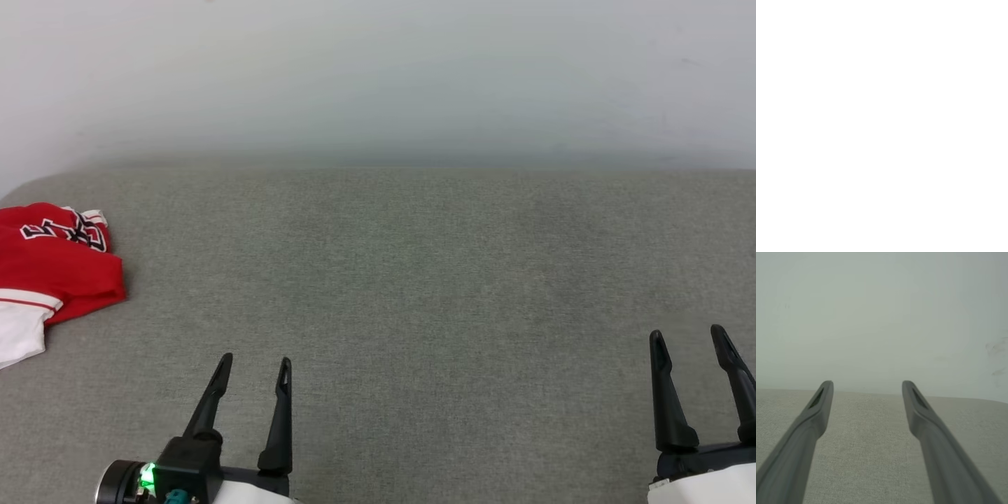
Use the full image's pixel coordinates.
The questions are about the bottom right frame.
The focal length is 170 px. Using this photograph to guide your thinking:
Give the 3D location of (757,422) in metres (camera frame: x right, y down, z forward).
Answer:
(-0.267, 0.096, 0.342)

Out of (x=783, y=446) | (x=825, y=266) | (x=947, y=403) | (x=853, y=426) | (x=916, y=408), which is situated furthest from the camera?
(x=825, y=266)

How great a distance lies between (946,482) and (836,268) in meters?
0.64

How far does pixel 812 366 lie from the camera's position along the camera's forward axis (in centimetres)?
66.4

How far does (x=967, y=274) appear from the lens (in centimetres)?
53.1

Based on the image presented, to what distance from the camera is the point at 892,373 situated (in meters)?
0.66

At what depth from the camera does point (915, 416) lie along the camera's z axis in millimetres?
83

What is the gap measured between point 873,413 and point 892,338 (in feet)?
1.03

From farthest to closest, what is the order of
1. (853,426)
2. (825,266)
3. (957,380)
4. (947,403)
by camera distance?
(957,380)
(825,266)
(947,403)
(853,426)

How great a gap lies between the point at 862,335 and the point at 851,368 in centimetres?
13.3

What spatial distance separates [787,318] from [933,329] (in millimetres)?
531

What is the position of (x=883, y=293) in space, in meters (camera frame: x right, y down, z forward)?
(0.006, -0.278, 0.559)

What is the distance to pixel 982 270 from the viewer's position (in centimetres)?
52.5

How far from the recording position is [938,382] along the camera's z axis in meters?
0.66

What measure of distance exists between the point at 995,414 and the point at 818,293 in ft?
2.08

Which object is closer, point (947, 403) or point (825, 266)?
point (947, 403)

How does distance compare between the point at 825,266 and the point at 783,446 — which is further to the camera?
the point at 825,266

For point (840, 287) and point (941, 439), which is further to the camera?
point (840, 287)

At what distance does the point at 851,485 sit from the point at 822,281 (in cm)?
59.4

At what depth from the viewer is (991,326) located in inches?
22.92

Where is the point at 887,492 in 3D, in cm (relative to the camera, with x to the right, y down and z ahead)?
(0.8, 15.3, 22.8)

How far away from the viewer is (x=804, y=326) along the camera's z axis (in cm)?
60.8

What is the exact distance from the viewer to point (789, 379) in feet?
2.27
